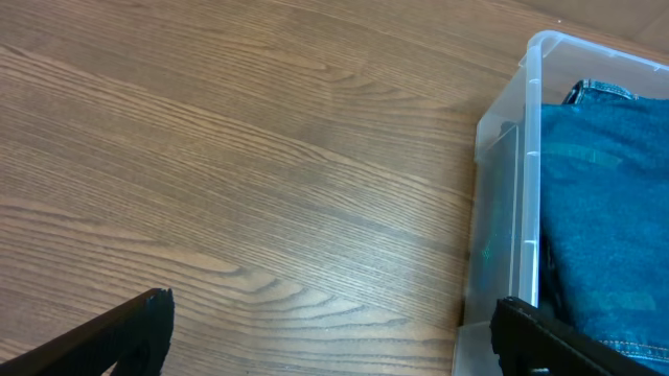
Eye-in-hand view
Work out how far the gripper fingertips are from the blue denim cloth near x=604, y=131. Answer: 36.3 centimeters from the fingertips.
